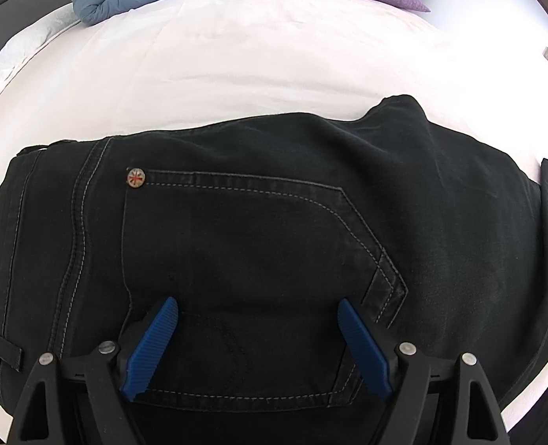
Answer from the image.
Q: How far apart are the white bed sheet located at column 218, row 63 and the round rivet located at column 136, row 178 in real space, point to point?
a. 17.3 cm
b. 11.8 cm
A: a
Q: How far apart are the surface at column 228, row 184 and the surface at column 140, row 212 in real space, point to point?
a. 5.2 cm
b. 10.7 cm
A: a
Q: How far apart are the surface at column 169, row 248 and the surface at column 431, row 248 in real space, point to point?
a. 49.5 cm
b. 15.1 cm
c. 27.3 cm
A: b
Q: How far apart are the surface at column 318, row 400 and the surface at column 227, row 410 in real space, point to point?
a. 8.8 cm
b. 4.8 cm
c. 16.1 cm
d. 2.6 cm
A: b
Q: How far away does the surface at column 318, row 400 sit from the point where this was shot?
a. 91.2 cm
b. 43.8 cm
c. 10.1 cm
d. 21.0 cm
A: c
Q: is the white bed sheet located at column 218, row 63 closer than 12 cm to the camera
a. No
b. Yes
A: a
